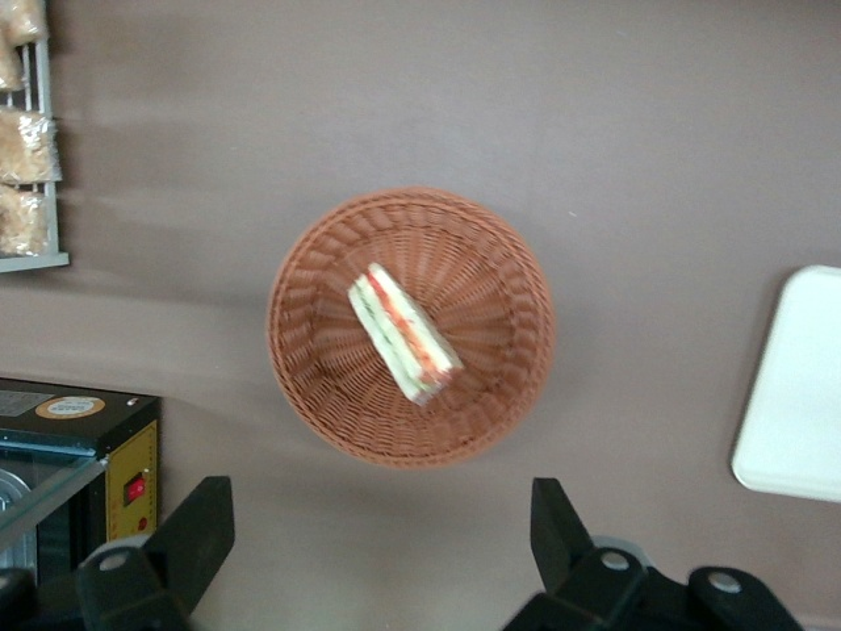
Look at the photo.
The basket near [317, 396] sits 16.1 inches from the gripper's fingertips.
The range from the camera to the sandwich near [404, 335] is 18.8 inches.
